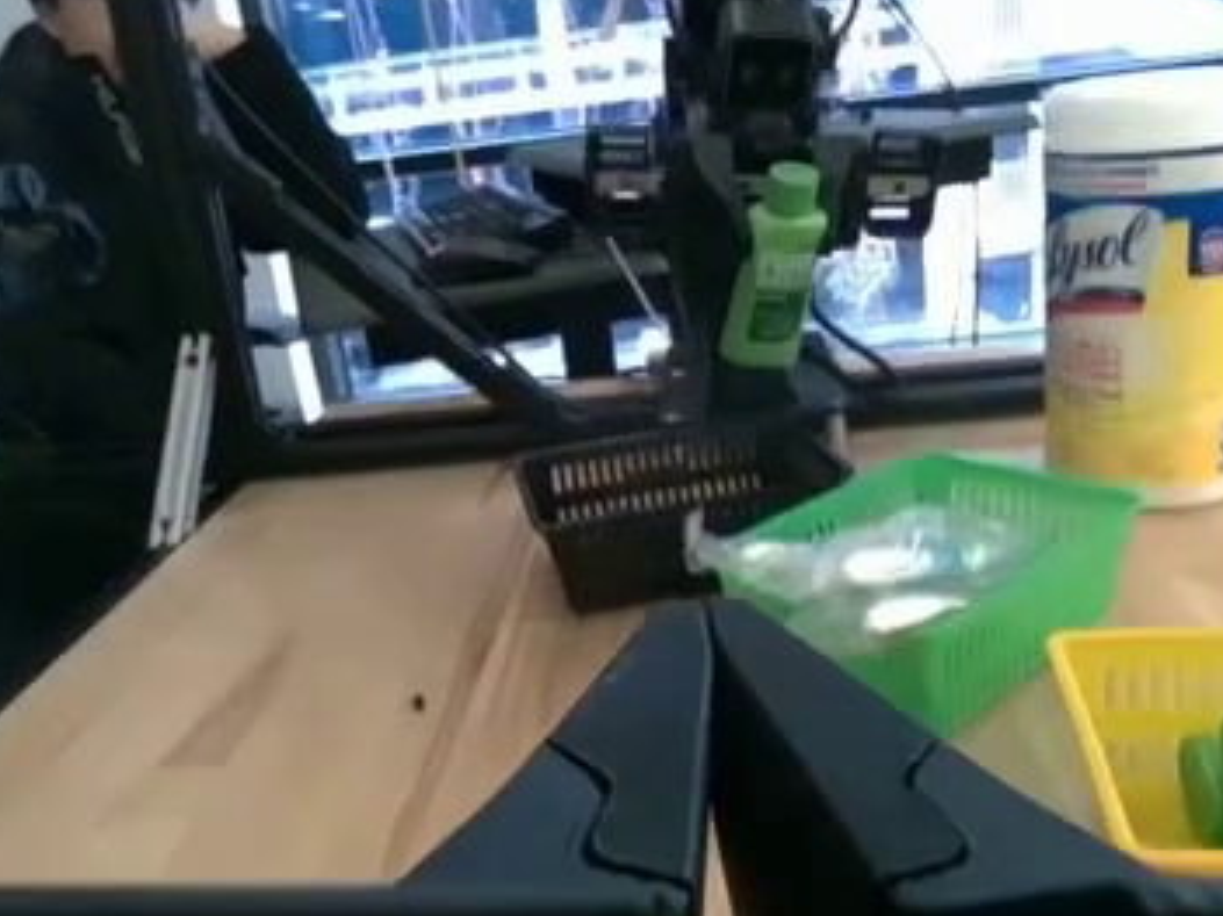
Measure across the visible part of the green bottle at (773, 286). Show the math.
Real span ≈ 9.8 cm
Edge pixels: (755, 366), (801, 166)
Span in pixels = sqrt((801 - 755)^2 + (366 - 166)^2) = 205 px
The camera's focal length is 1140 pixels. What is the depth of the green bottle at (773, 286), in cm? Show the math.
Distance = focal length * real span / span in pixels = 1140 * 9.8 / 205 = 54.5 cm
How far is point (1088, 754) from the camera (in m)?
0.306
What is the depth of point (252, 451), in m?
0.827
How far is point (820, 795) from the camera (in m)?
0.068
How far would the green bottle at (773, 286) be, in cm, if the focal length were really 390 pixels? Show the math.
Distance = focal length * real span / span in pixels = 390 * 9.8 / 205 = 18.6 cm
